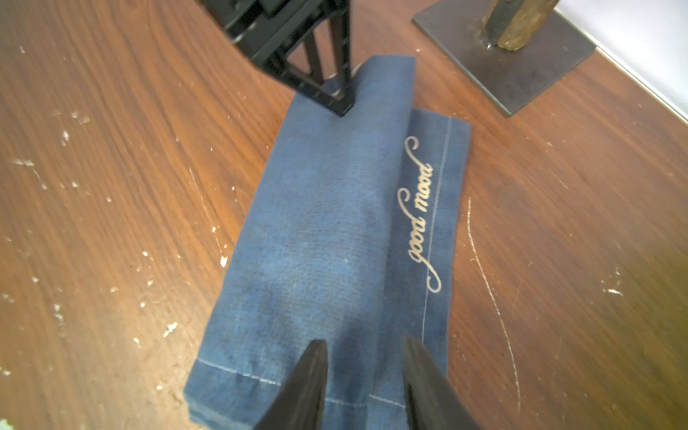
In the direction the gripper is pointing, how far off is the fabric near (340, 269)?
approx. 4.2cm

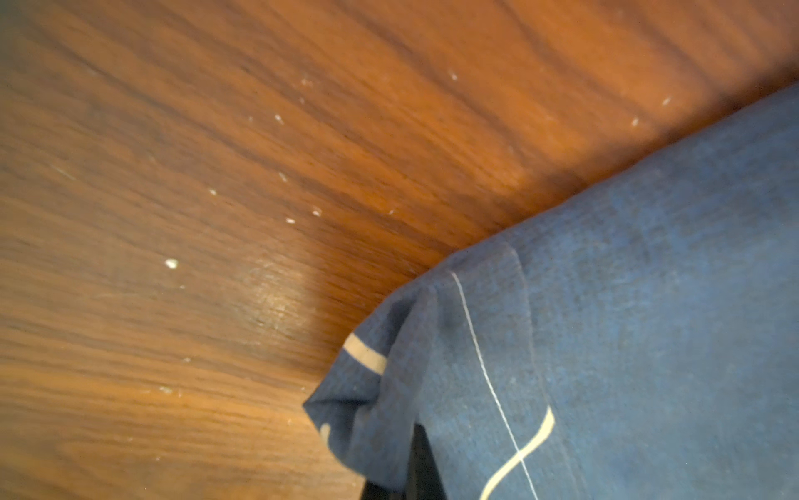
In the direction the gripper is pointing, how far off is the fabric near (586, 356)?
approx. 1.0cm

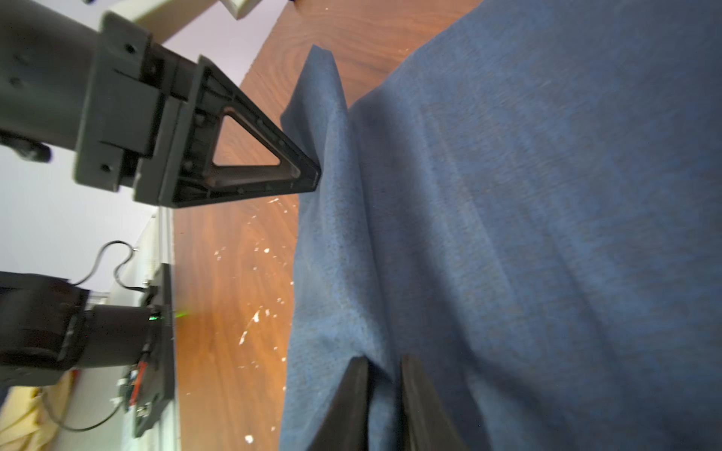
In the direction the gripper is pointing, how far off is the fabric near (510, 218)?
approx. 3.3cm

